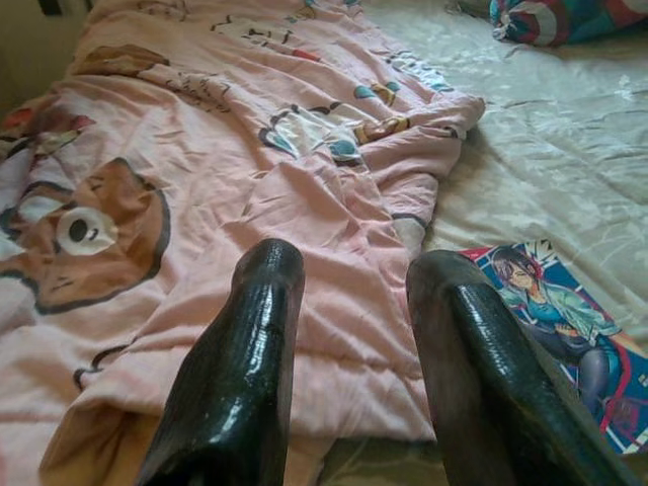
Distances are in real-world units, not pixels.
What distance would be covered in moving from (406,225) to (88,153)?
1.249 feet

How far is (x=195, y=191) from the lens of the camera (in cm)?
45.1

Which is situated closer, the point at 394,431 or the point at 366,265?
the point at 394,431

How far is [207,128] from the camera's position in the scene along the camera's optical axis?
0.56 metres

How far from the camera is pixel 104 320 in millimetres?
318

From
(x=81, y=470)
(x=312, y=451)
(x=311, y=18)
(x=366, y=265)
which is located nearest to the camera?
(x=81, y=470)

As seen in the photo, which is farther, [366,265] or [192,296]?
[366,265]

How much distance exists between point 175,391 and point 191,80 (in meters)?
0.68

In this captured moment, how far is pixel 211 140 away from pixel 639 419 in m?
0.52

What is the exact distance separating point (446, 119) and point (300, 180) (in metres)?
0.24

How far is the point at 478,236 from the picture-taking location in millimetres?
456

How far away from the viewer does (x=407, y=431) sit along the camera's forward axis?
0.27m

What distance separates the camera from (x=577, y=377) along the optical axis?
0.32 m

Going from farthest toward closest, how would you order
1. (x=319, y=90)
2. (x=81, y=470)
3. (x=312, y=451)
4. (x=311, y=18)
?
(x=311, y=18)
(x=319, y=90)
(x=312, y=451)
(x=81, y=470)

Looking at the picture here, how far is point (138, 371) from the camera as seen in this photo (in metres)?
0.23

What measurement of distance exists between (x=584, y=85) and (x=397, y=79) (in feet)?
1.37

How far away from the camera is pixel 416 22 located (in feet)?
3.69

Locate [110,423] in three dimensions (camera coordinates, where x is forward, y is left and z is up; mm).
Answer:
(220, 116, -98)

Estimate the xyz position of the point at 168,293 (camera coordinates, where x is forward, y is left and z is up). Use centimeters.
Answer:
(33.7, 13.0, -4.2)

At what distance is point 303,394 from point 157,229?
24.0 cm

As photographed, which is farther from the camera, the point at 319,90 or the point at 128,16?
the point at 128,16

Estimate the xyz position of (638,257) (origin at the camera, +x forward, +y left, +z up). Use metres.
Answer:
(0.450, -0.351, -0.016)

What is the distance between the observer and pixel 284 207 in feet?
1.29
